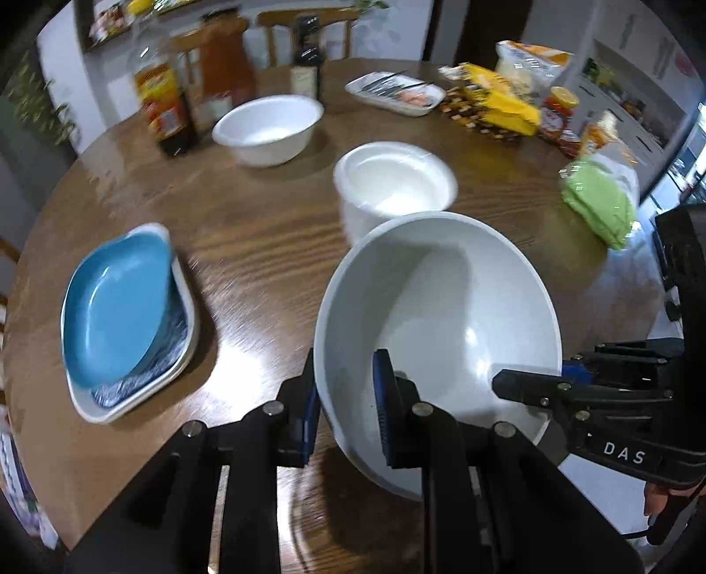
[request] Is the spot at [554, 121] at less than 0.2 meters from the camera? Answer yes or no.
[reply] no
[request] Has the spot at [319, 212] got more than 0.3 meters of space between it and the camera? Answer yes or no.
[reply] no
[request] Find the distance between the spot at [561, 336] and the camera.
[reply] I'd say 0.193 meters.
[request] Calculate the distance from the spot at [561, 336] to the spot at [565, 332].
[reply] Around 0.008 meters, point to point.
[request] Find the distance between the spot at [401, 239] and the camera.
[reply] Its depth is about 0.133 meters.
[request] Let me check the distance from the spot at [319, 212] to the spot at [413, 401].
[reply] Somewhere around 0.190 meters.
[request] Next, the distance between the spot at [480, 332] and the spot at [401, 239].
[reply] ~0.082 meters
[request] How much farther from the viewer is the spot at [565, 332] than the spot at [480, 332]?
[reply] The gap is 0.037 meters.
